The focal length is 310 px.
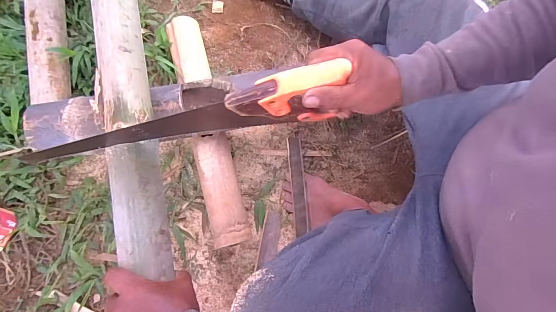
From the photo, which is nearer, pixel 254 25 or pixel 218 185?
pixel 218 185

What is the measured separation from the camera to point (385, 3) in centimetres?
55.7

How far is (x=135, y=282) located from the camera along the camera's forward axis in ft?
1.207

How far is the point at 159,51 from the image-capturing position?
26.31 inches

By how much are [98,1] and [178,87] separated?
0.168 meters

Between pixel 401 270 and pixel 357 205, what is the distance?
28.9 cm

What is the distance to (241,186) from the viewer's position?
64.0 cm

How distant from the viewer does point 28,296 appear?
22.82 inches

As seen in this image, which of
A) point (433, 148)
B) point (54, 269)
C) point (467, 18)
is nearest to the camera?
point (433, 148)

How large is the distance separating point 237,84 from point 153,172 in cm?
20.5

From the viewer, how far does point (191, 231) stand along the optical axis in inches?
24.11

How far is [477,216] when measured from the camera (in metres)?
0.262

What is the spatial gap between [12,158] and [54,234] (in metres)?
0.188

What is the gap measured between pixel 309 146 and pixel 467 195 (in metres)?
0.387

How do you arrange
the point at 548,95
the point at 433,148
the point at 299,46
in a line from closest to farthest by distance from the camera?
1. the point at 548,95
2. the point at 433,148
3. the point at 299,46

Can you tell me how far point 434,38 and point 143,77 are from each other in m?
0.466

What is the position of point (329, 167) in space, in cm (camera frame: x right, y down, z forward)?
(10.7, 2.3, 64.5)

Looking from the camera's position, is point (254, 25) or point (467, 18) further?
point (254, 25)

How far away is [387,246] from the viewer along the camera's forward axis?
29.1 cm

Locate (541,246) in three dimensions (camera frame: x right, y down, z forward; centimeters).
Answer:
(15.3, 5.2, 18.0)

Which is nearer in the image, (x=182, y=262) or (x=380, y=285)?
(x=380, y=285)

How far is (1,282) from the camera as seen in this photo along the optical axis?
58.6 centimetres

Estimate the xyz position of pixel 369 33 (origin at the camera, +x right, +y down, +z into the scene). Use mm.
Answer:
(179, -239, 607)
